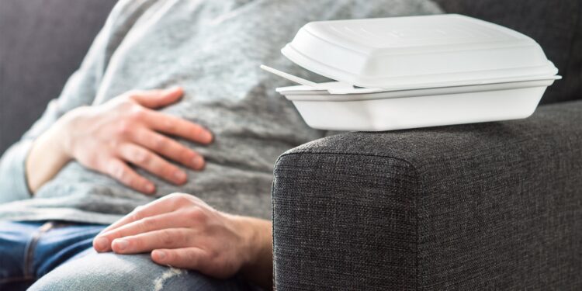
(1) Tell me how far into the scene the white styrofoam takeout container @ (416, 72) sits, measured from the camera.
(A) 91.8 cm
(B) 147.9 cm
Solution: (A) 91.8 cm
